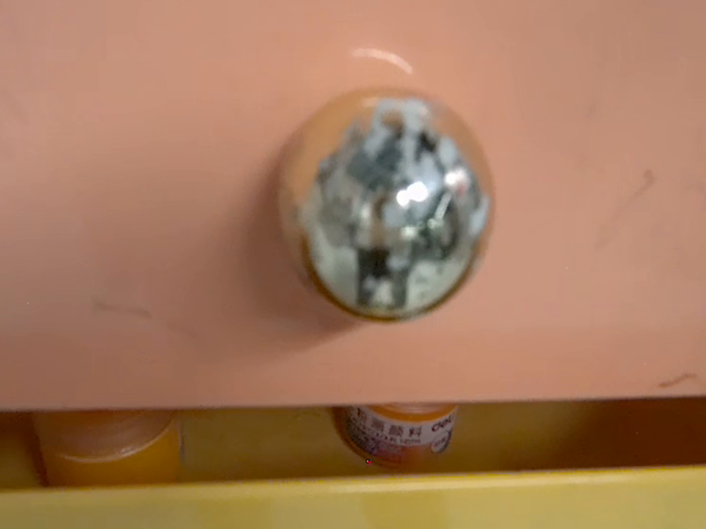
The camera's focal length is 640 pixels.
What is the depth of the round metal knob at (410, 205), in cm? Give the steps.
True size ~ 2.1 cm
Edge pixels: (280, 205), (491, 205)
Apparent size = 491 - 280 = 211 px
Distance = focal length * true size / apparent size = 640 * 2.1 / 211 = 6.4 cm
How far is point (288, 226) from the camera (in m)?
0.064
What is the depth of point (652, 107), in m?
0.072
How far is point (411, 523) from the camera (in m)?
0.083
